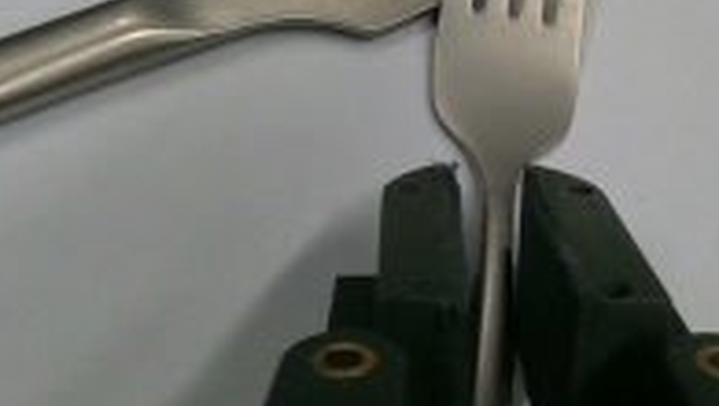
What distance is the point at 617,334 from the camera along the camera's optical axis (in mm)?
73

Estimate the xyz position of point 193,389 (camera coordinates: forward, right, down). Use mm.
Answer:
(109, -22, 25)

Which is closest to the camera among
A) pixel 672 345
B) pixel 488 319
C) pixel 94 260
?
pixel 672 345

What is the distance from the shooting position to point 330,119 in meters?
0.13

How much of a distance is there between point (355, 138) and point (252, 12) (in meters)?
0.03

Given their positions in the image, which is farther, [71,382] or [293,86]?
[293,86]

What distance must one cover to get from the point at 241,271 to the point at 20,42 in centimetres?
5.0

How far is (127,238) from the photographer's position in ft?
0.38

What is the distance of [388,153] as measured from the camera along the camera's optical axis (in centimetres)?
12.4

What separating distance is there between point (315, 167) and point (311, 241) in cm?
1.2

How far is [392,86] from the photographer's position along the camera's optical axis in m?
0.13

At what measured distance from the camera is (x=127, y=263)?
115 millimetres

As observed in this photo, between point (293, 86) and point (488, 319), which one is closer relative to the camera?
point (488, 319)

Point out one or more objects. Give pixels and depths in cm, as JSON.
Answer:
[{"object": "table knife", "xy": [193, 20], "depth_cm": 13.1}, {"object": "fork", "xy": [514, 53], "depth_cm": 11.8}]

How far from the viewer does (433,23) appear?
130mm

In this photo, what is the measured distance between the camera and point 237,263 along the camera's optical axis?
11.6cm

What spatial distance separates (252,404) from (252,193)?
31 millimetres

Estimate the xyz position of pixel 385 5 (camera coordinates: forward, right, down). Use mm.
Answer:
(134, 5, -33)
